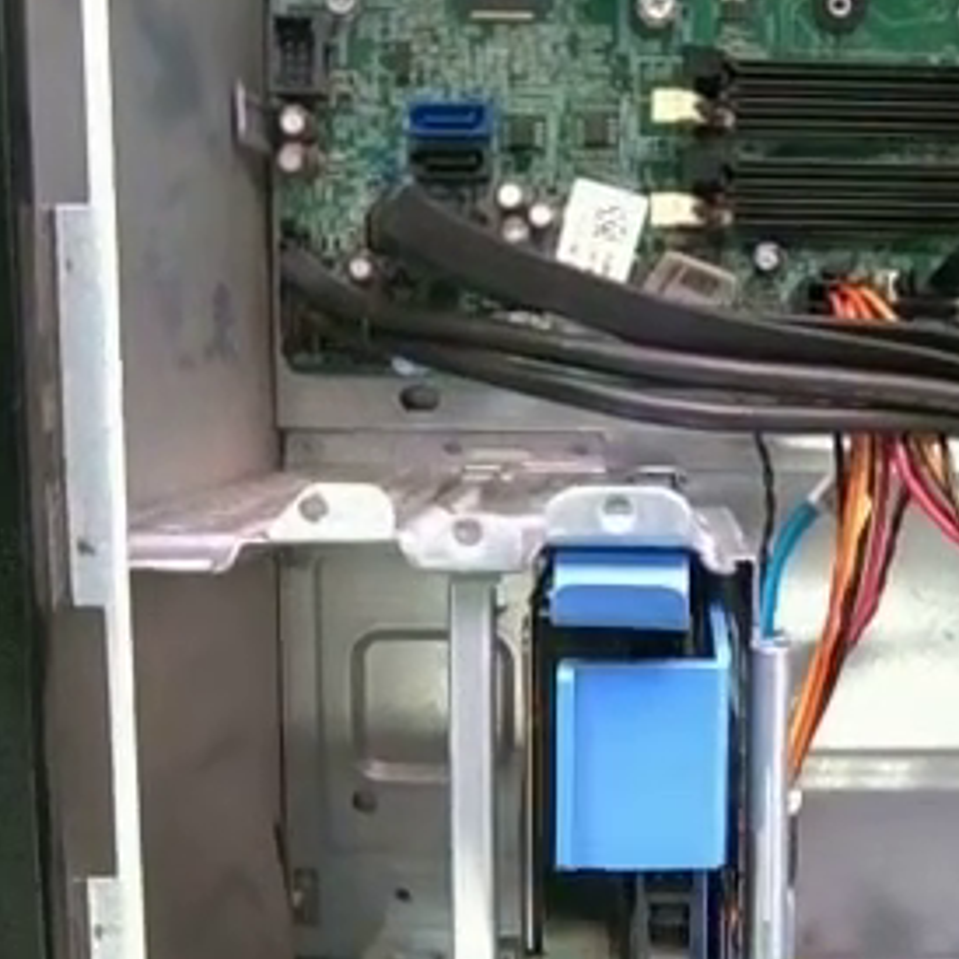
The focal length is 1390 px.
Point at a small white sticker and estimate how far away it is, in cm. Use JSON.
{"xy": [600, 232], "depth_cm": 23.3}
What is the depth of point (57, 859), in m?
0.16
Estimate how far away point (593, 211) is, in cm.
23.3
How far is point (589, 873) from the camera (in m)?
0.18
